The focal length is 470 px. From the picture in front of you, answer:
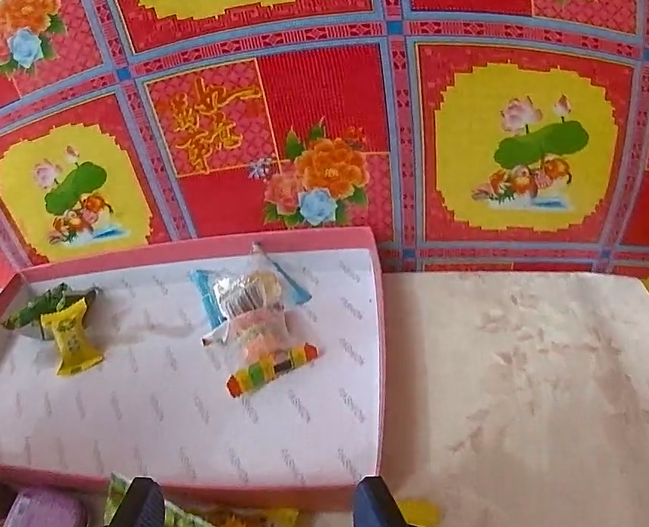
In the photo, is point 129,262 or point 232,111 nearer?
point 232,111

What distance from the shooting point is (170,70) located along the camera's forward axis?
0.766ft

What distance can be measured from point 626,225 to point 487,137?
0.122 metres

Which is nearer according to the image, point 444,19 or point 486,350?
point 444,19

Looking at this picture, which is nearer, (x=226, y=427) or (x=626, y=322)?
(x=226, y=427)

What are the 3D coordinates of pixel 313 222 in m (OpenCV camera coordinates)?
(-0.006, -0.026, 0.294)

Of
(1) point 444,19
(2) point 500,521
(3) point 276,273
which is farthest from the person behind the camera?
(3) point 276,273

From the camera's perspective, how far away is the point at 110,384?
24.7 cm

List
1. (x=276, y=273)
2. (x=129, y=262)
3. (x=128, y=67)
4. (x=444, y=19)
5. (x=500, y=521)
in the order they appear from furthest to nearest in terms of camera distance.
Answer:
(x=129, y=262), (x=276, y=273), (x=128, y=67), (x=444, y=19), (x=500, y=521)

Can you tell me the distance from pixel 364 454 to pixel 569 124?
0.702 feet

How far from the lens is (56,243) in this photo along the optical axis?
306mm

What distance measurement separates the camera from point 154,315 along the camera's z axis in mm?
292

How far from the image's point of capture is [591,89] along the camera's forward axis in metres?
0.218

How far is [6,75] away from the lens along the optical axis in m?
0.223

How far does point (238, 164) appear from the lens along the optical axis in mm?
271

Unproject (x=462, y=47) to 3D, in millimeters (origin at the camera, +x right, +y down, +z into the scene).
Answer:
(74, -116, 218)

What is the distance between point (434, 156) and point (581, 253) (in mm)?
128

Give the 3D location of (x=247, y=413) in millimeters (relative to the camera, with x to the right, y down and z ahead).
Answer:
(-38, 75, 222)

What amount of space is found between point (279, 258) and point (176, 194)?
7.9 centimetres

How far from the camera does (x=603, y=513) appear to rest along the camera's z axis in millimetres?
155

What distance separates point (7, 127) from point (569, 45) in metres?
0.335

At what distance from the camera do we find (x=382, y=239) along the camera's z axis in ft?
0.982

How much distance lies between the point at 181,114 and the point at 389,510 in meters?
0.233
